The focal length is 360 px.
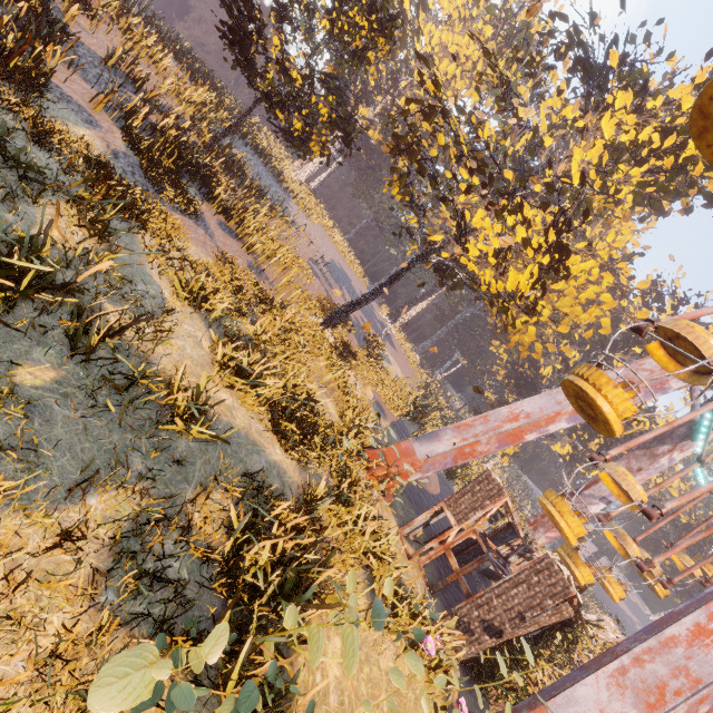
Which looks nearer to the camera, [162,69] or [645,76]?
[645,76]

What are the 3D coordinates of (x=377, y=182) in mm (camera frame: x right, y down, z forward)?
(3622, -30643, 62656)

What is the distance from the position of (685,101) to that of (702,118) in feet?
40.4

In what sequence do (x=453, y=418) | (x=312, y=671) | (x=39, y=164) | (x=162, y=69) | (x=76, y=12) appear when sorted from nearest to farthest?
(x=312, y=671)
(x=39, y=164)
(x=76, y=12)
(x=162, y=69)
(x=453, y=418)

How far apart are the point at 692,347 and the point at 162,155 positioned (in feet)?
62.3

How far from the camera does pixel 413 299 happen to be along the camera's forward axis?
152ft

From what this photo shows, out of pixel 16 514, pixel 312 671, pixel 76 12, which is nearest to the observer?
pixel 16 514

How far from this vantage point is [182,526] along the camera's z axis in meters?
5.49

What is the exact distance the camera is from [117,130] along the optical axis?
516 inches

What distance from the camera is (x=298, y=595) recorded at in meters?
5.90

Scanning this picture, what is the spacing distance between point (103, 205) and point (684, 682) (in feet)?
57.3

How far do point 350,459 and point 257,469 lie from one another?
5563 millimetres

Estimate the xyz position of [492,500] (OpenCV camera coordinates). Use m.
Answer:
(4.54, 4.80, 11.87)

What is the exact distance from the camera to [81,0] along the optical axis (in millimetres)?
16984

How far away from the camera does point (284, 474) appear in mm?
8609

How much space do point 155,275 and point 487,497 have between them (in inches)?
480

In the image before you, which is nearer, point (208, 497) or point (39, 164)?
point (208, 497)

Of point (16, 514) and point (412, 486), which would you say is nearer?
point (16, 514)

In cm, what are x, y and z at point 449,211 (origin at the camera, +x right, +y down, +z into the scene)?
(1179, -1843, 4519)

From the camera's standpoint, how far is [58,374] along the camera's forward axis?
5414mm

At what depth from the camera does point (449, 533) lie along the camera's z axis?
39.7 ft

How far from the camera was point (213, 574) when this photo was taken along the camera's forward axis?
538 cm

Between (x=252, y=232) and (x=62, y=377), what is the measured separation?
47.0ft
